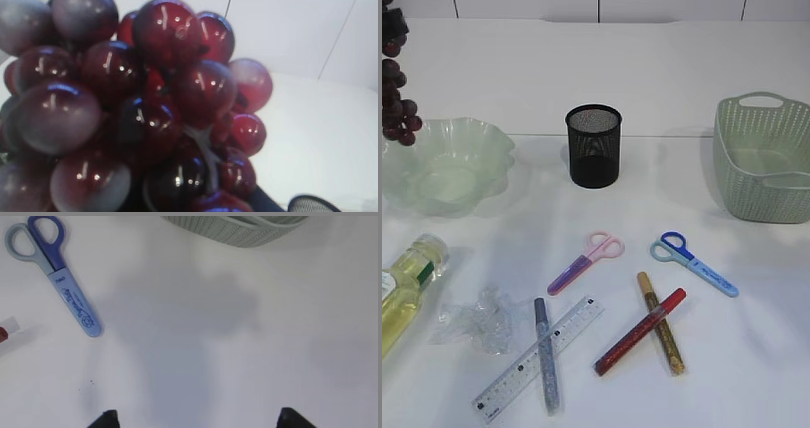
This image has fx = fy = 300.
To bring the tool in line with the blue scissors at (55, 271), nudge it left.
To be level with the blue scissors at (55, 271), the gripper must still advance nineteen centimetres.
